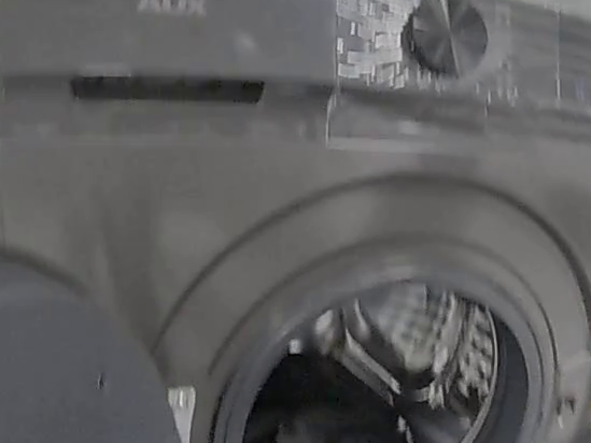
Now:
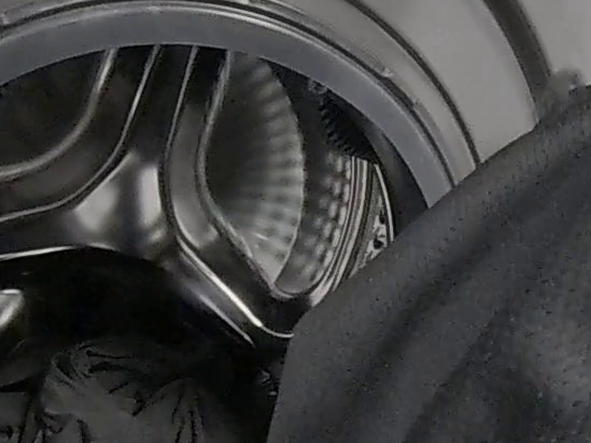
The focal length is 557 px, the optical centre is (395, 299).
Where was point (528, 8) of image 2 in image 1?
[565, 231]
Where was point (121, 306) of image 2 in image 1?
[311, 386]
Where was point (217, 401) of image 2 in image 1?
out of view
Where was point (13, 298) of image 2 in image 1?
hidden
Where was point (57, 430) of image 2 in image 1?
out of view
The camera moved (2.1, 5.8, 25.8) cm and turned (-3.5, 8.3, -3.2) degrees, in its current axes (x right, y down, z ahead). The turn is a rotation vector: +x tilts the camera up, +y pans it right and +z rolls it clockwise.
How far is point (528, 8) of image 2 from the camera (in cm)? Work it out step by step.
In image 1: (565, 231)
Lens distortion: too large to triangulate
Depth ≈ 25.1 cm
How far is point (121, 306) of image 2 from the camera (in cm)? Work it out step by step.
In image 1: (311, 386)
Lens distortion: too large to triangulate
Depth ≈ 48.2 cm
